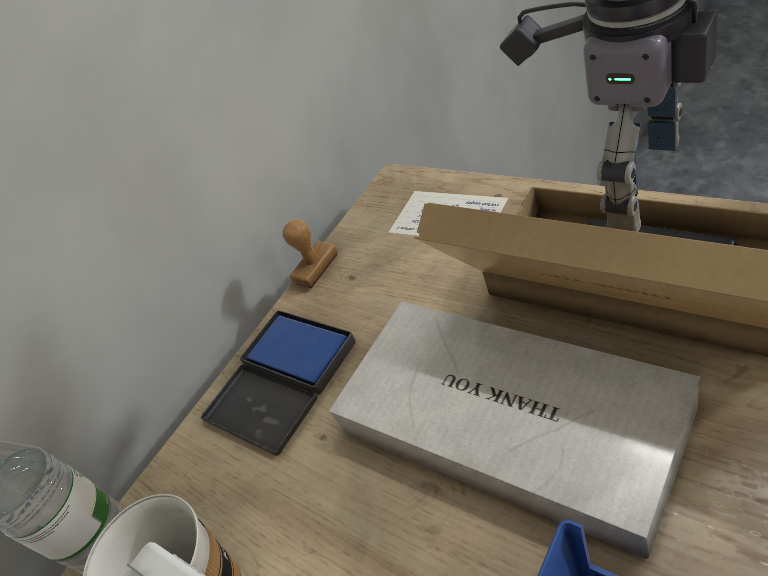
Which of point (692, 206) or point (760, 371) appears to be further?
point (692, 206)

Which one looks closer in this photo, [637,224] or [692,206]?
[637,224]

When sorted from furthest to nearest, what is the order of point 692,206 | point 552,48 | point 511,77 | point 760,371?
point 552,48, point 511,77, point 692,206, point 760,371

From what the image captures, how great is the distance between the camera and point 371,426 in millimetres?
543

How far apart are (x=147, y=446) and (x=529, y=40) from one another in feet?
1.89

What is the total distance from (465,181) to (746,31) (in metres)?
2.02

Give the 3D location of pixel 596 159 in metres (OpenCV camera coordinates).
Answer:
(0.595, -0.360, 1.775)

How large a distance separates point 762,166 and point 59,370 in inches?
73.52

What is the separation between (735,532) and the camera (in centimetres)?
43.6

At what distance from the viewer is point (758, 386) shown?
0.50 meters

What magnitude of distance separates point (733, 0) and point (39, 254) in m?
2.66

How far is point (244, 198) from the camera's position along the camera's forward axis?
2.497 feet

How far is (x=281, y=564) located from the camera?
52.7 centimetres

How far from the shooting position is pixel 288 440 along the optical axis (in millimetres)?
606

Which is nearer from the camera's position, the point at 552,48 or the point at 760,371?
the point at 760,371

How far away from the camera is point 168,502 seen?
47.3 centimetres

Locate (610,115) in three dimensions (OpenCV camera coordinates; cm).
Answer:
(64.2, -48.9, 179.8)

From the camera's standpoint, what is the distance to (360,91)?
89.6 centimetres

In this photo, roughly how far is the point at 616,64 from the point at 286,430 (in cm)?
42.6

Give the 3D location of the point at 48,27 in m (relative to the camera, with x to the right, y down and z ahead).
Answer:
(-0.288, -0.224, 0.545)

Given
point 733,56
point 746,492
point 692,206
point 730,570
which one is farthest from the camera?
point 733,56

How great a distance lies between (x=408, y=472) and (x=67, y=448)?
351 mm

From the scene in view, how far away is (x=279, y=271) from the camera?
83.4 cm
